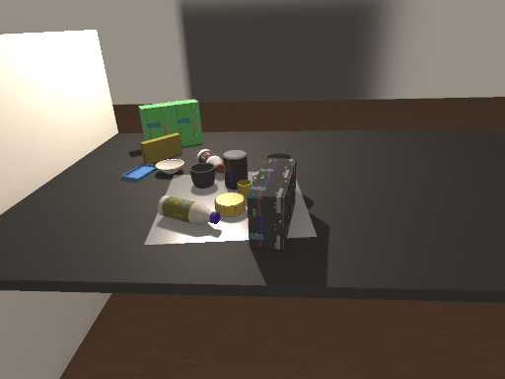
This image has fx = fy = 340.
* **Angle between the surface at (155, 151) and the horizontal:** 90 deg
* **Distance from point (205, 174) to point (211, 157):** 4.9 inches
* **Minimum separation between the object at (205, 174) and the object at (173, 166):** 3.4 inches
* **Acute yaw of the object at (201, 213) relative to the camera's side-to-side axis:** 27 deg
